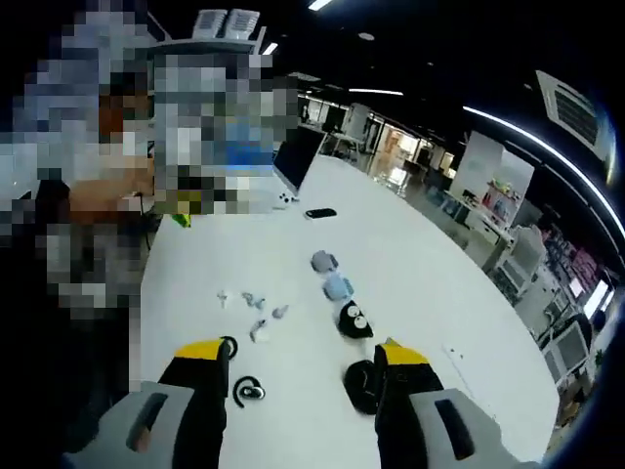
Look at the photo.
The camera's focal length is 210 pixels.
The z-distance from the camera to the black ear-hook earbuds at column 249, row 393 is 213 mm.
The z-distance from the camera to the pale earbuds at column 259, row 332 is 302 mm.
The z-distance from the camera to the open black case at column 361, row 386 is 244 mm.
The z-distance from the camera to the black phone at column 319, row 214 is 651 mm.
The z-distance from the camera to the laptop at column 293, row 161 is 744 mm.
The z-distance from the camera to point column 210, row 265 is 388 mm.
Looking at point column 348, row 198 and point column 231, row 399, what sits nearer the lens is point column 231, row 399.
Seen from the camera, point column 143, row 346 lies at a depth of 214 mm.
